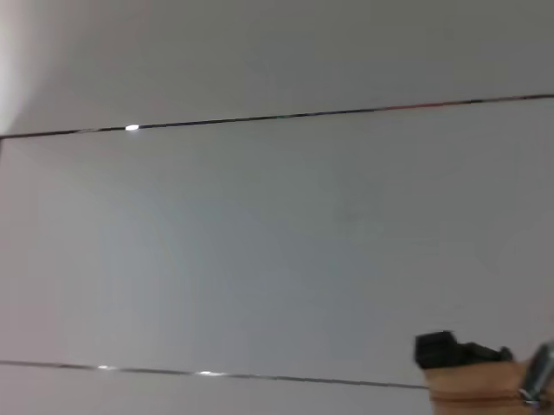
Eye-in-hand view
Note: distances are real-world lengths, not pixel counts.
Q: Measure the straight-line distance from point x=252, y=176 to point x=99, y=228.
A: roughly 28.6 centimetres
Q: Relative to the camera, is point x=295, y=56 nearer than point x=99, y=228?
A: yes
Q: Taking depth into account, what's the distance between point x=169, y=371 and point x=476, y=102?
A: roughly 61.3 centimetres
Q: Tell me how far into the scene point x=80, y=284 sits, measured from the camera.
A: roughly 89.1 centimetres
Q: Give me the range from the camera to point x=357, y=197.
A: roughly 78.7 centimetres
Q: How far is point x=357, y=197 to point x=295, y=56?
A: roughly 22.5 centimetres
